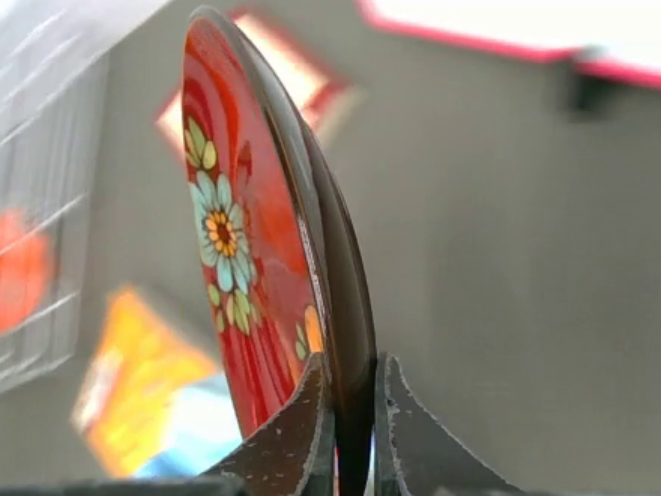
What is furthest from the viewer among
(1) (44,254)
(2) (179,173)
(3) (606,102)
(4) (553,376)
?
(1) (44,254)

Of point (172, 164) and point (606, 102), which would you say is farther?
point (172, 164)

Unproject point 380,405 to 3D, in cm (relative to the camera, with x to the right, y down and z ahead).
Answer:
(0.9, 2.8, 10.4)

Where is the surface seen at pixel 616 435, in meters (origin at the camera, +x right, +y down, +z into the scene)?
(0.129, 0.084, 0.251)

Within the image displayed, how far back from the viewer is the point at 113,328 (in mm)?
524

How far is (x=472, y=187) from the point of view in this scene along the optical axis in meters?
0.341

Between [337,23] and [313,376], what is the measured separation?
1.304 ft

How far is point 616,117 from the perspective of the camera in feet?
0.961

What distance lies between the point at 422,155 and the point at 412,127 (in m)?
0.024

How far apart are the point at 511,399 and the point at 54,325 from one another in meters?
0.522

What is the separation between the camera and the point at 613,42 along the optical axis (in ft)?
0.884

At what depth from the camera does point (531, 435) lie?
27.7 cm

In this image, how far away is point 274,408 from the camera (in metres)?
0.200

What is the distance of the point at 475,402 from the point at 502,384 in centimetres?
1.8

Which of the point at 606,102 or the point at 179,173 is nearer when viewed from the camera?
the point at 606,102

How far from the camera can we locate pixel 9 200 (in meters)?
0.834

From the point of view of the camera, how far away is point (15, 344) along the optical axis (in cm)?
69.4

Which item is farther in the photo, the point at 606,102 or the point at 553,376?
the point at 606,102

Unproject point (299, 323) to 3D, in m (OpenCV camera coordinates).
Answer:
(-0.009, 0.022, 0.169)

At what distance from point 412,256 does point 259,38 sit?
10.37 inches

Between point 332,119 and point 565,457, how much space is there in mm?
278

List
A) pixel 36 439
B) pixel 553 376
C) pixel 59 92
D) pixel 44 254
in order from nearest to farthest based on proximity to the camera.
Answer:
pixel 553 376, pixel 36 439, pixel 44 254, pixel 59 92

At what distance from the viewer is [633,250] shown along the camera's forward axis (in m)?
0.269
